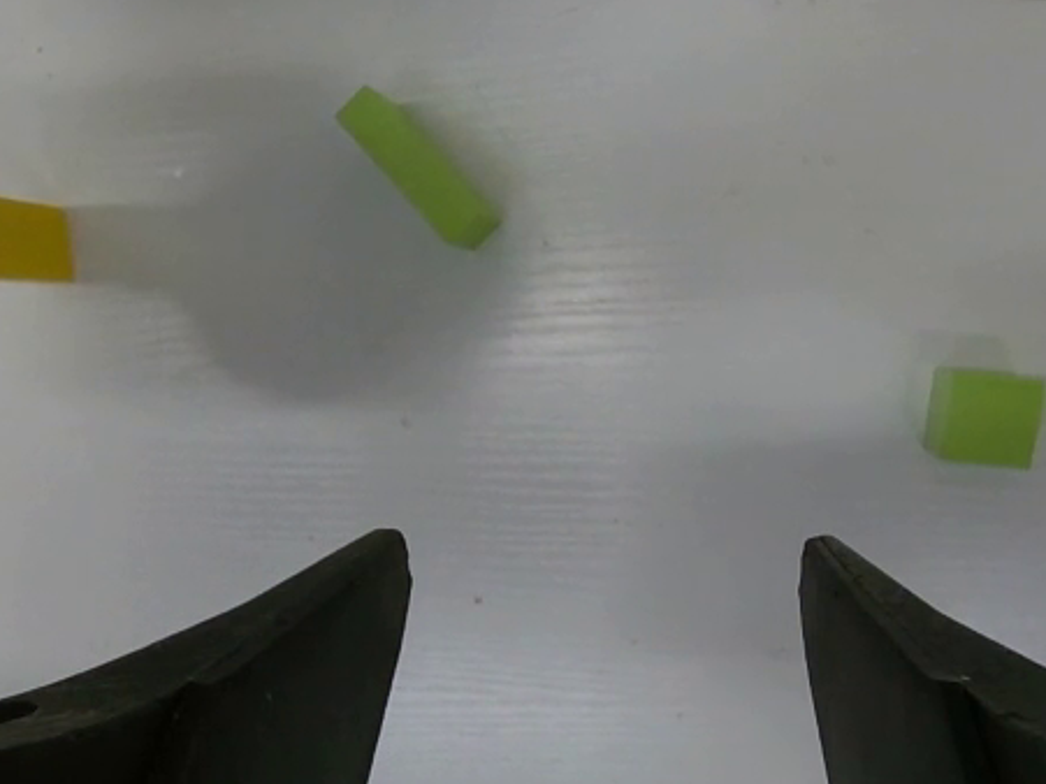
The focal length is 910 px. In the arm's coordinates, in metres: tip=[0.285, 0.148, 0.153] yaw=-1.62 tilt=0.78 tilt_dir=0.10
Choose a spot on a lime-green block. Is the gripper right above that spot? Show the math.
Lime-green block: pixel (374, 121)
Where the gripper would land: (685, 453)
Error right in the picture: about -0.086 m
Error up in the picture: about 0.098 m
Picture right, in the arm's axes = (cos(yaw), sin(yaw)) = (cos(-1.62), sin(-1.62)) = (-0.049, -0.999)
Picture up, in the arm's axes = (-sin(yaw), cos(yaw)) = (0.999, -0.049)
Move = error right * picture right + error up * picture up = -0.086 * (-0.049, -0.999) + 0.098 * (0.999, -0.049) = (0.102, 0.081) m
Target = tip + move = (0.285, 0.148) + (0.102, 0.081) = (0.387, 0.229) m
Distance to move = sqrt(0.102^2 + 0.081^2) = 0.130 m
Lined up (within 0.02 m)? 0.130 >= 0.02, so no
